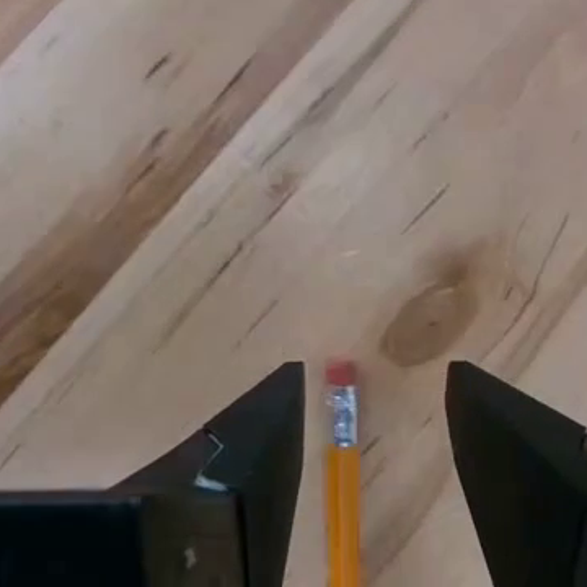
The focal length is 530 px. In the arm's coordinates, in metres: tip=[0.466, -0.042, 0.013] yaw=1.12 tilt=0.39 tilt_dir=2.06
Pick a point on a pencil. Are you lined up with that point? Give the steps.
Pencil: at (343, 473)
Spot straight below the gripper: (357, 372)
Offset right in the picture ≈ -0.005 m
Offset up in the picture ≈ -0.024 m
Picture right, in the arm's axes = (cos(yaw), sin(yaw)) = (cos(1.12), sin(1.12)) = (0.436, 0.900)
Picture up, in the arm's axes = (-sin(yaw), cos(yaw)) = (-0.900, 0.436)
Move = offset right * picture right + offset up * picture up = -0.005 * (0.436, 0.900) + (-0.024) * (-0.900, 0.436) = (0.019, -0.015) m
New position = tip + move = (0.466, -0.042) + (0.019, -0.015) = (0.485, -0.057) m
Length of the move = sqrt(0.019^2 + (-0.015)^2) = 0.024 m
Lined up (within 0.02 m)? 0.024 >= 0.02, so no
